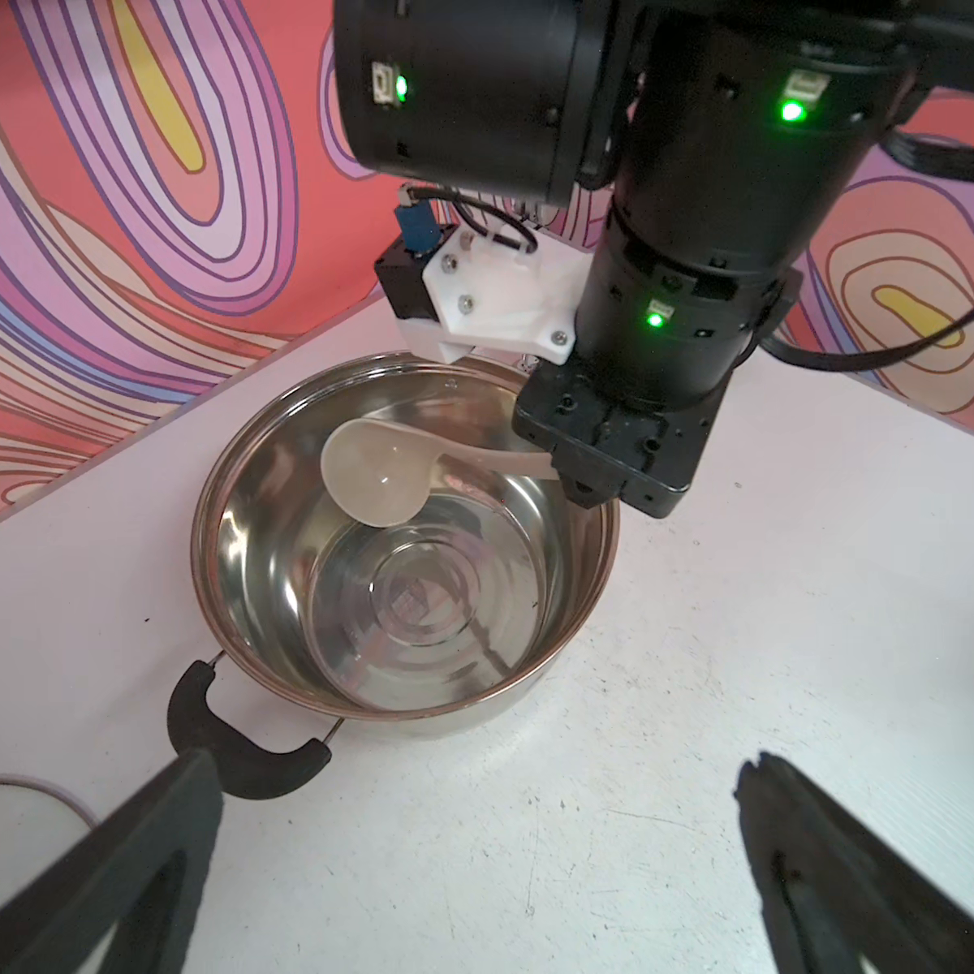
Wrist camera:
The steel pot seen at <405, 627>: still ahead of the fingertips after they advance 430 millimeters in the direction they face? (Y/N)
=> N
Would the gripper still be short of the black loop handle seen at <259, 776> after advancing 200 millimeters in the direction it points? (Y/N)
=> N
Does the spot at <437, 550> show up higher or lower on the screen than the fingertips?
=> The spot at <437, 550> is higher in the photo.
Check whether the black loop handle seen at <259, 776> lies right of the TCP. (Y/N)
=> N
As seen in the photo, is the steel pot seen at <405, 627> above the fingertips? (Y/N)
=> Y.
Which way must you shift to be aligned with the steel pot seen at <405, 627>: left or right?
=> Left, that's it.
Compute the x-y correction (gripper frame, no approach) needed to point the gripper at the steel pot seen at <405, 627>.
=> Aligning the claw with the steel pot seen at <405, 627> in gripper coordinates takes 58 millimeters left and 194 millimeters down.
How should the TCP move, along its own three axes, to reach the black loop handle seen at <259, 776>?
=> You'd move 100 millimeters left, 135 millimeters down and 100 millimeters forward.
